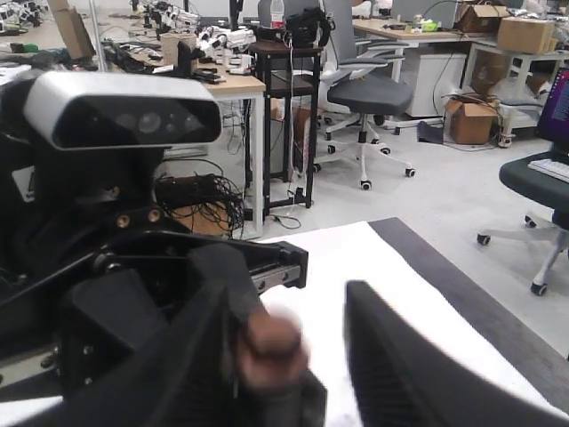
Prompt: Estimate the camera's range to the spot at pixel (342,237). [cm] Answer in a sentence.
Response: The range from the camera to the spot at pixel (342,237) is 78.2 cm.

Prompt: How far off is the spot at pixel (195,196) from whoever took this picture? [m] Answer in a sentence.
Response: Relative to the camera, the spot at pixel (195,196) sits at a depth of 2.075 m.

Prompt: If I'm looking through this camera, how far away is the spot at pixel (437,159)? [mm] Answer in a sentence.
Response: The z-distance from the camera to the spot at pixel (437,159) is 3064 mm.

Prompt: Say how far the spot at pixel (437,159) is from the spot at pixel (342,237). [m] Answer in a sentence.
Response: A straight line from the spot at pixel (437,159) to the spot at pixel (342,237) would be 2.498 m long.

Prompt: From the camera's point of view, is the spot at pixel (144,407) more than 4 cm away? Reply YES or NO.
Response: YES

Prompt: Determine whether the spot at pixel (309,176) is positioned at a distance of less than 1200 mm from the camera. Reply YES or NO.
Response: NO

